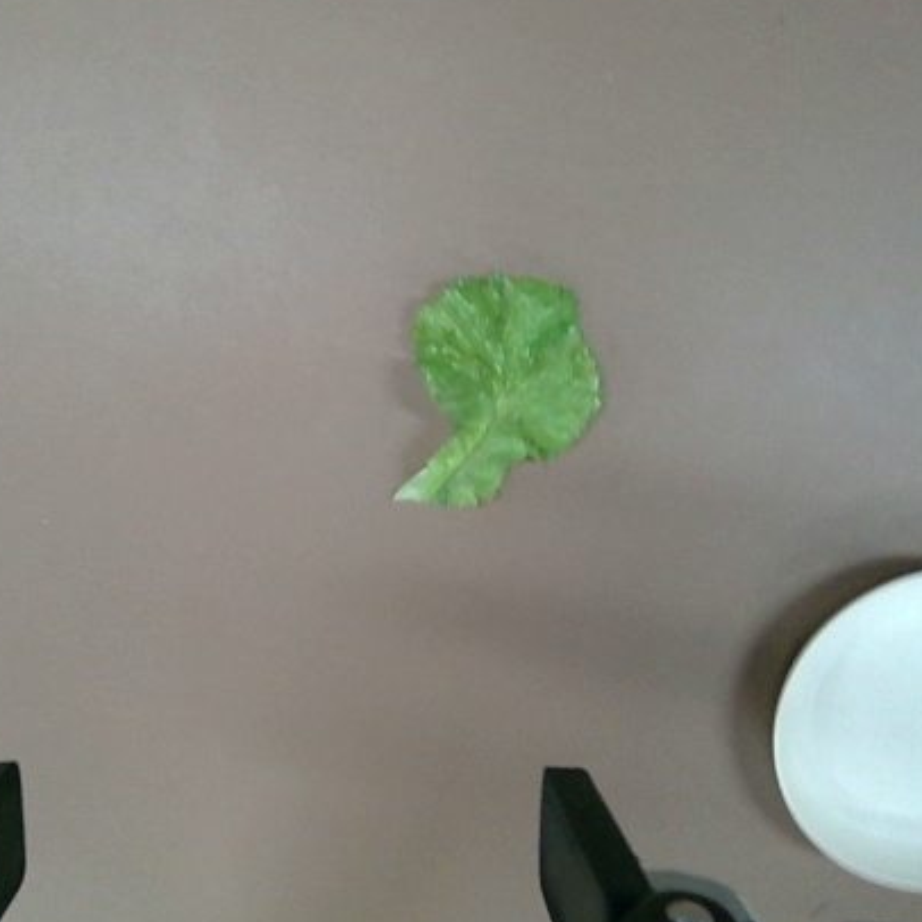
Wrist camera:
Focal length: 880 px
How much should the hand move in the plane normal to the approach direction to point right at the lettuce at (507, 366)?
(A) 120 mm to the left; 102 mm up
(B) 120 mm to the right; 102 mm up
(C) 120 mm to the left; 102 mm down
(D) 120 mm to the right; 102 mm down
B
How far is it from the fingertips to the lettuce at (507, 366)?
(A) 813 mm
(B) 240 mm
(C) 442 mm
C
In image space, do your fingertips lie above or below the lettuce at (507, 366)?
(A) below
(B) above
A
